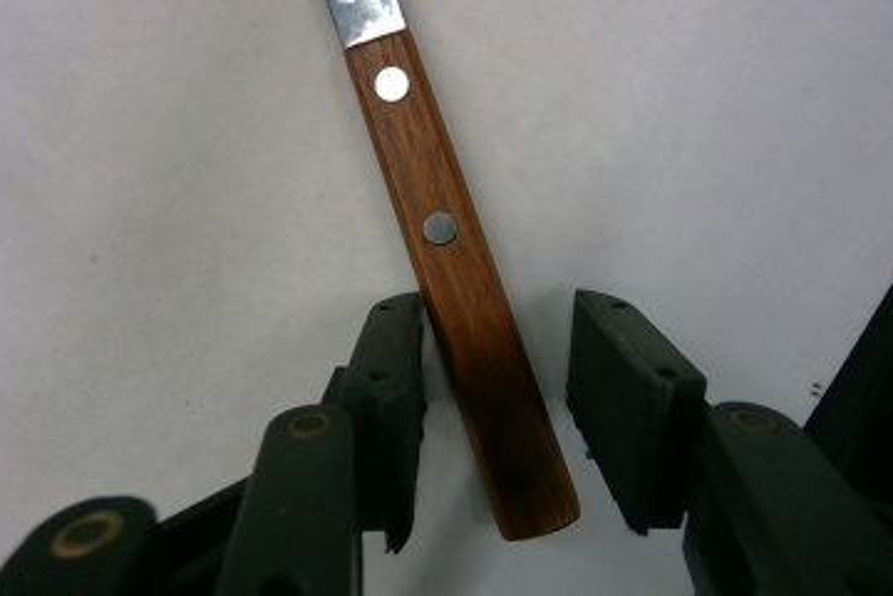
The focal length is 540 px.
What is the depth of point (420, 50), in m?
0.107
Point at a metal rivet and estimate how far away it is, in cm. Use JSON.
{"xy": [440, 227], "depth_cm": 9.8}
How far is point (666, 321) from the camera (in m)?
0.110
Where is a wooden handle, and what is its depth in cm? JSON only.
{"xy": [487, 366], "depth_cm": 9.9}
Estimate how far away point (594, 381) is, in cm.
8.5
